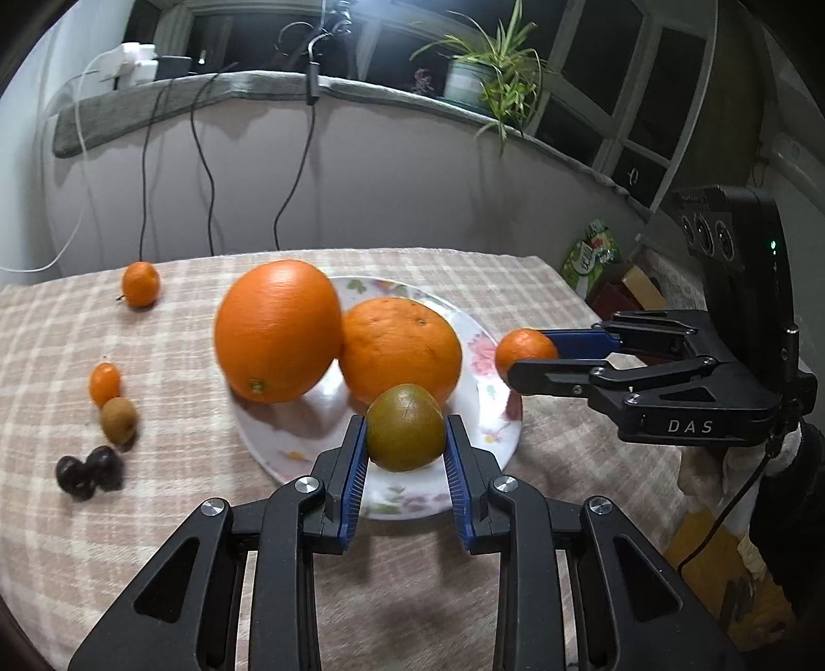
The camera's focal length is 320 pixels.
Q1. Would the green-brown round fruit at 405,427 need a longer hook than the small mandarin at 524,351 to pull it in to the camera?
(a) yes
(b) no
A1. (b) no

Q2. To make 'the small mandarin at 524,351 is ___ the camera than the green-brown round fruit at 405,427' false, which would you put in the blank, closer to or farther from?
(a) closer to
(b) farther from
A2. (a) closer to

